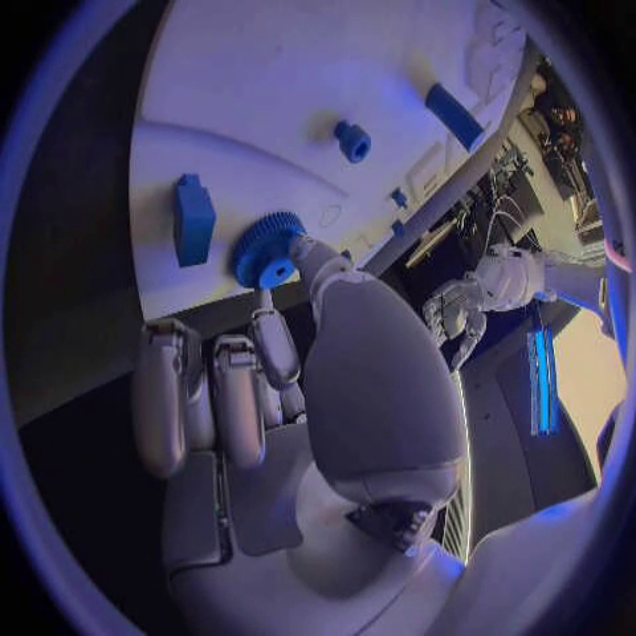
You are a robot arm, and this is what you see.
I need to know: is the surface at (403, 183) over 30 centimetres from the camera?
Answer:
no
From this vantage point, how far off is the surface at (346, 228)? Measure in centimeters.
Answer:
20
Report the depth value at the surface at (280, 188). Measure in centimeters.
Answer:
10
I'd like the distance from the camera to the surface at (313, 211). Measure in centimeters.
Answer:
14
Find which of the surface at (281, 229) and the surface at (215, 208) lies farther from the camera.
Answer:
surface at (281, 229)
Give me the direct distance from the surface at (403, 183) to the surface at (346, 228). Measure in centimeters.
Answer:
9
